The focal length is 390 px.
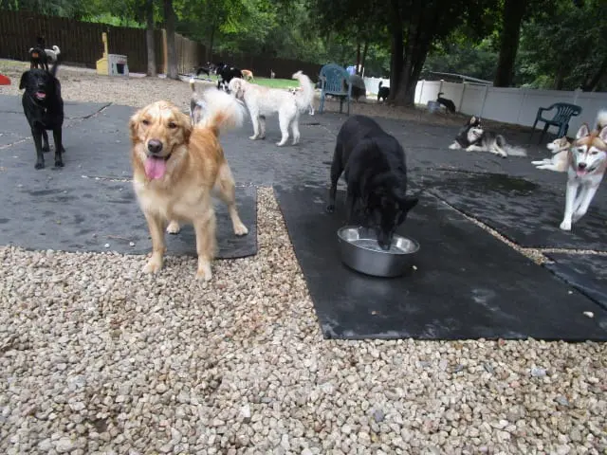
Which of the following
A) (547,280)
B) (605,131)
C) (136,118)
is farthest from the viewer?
(605,131)

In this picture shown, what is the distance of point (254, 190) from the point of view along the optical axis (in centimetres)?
480

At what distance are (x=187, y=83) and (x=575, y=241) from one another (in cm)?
1832

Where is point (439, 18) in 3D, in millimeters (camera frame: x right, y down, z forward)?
(5688, -8740, 16438)

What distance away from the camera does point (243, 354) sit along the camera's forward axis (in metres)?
2.13

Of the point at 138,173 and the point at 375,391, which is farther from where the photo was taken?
the point at 138,173

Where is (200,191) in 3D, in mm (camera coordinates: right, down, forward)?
(-714, -247, 2730)

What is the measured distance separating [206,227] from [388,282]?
54.6 inches

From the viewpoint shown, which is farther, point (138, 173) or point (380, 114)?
point (380, 114)

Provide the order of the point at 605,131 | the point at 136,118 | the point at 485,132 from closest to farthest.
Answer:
1. the point at 136,118
2. the point at 605,131
3. the point at 485,132

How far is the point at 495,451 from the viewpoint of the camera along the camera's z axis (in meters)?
1.68

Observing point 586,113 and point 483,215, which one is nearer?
point 483,215

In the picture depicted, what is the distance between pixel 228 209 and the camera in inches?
153

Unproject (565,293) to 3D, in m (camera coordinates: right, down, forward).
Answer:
(1.95, 0.49, 2.93)

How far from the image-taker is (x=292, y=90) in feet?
24.8

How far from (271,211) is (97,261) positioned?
5.95 ft

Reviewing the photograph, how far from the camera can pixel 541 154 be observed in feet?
31.7

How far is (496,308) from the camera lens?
2.68 m

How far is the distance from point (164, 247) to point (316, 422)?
174 cm

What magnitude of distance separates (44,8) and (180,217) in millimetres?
29142

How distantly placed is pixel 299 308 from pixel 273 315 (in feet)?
0.59

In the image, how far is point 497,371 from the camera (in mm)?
2135

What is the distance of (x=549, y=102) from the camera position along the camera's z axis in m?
14.1
